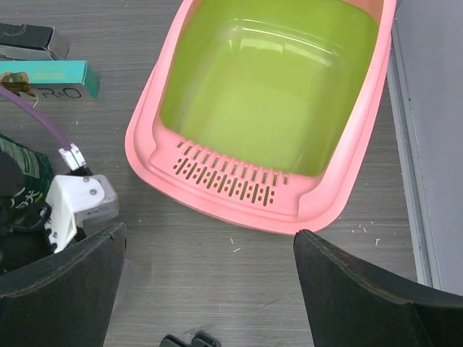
**Question:** Is the litter box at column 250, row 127 on the gripper's right or left side?
1. right
2. left
**Answer:** 1

**Question:** How far must you still advance to be level with the litter box?
1. 48.7 centimeters
2. 30.4 centimeters
**Answer:** 2

